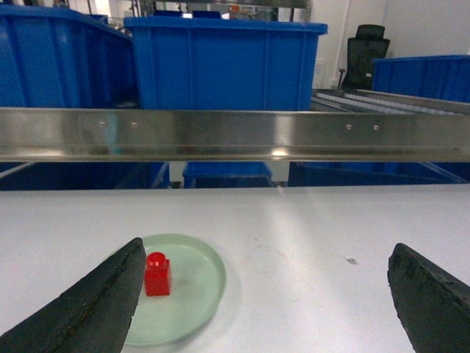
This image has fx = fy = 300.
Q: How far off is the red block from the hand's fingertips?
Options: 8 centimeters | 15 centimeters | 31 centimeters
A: 31 centimeters
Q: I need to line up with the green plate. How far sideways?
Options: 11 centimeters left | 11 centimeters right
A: 11 centimeters left
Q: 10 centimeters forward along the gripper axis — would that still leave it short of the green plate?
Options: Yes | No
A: Yes
